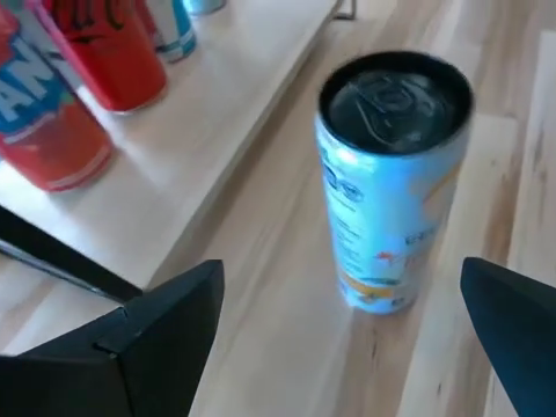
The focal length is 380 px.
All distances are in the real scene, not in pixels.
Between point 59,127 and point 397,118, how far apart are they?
22.8cm

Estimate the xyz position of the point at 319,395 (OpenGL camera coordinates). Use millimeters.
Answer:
(25, -112, -222)

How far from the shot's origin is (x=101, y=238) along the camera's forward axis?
0.870ft

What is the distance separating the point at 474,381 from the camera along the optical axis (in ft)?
0.68

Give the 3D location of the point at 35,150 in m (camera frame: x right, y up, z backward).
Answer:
(-0.156, 0.038, -0.257)

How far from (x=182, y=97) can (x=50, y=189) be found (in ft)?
0.42

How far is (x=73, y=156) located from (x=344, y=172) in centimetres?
21.9

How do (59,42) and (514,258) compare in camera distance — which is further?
(59,42)

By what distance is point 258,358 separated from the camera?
24.2 cm

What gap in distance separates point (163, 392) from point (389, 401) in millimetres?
179

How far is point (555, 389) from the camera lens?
0.221 feet

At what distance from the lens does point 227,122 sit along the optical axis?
12.33 inches

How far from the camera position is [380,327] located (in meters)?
0.24

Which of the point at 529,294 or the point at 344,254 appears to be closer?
the point at 529,294

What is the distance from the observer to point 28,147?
0.833 feet

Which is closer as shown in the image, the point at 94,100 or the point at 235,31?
the point at 94,100

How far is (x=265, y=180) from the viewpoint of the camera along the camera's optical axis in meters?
0.33

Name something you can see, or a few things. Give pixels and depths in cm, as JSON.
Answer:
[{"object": "shelf", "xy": [228, 127], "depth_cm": 30.8}]
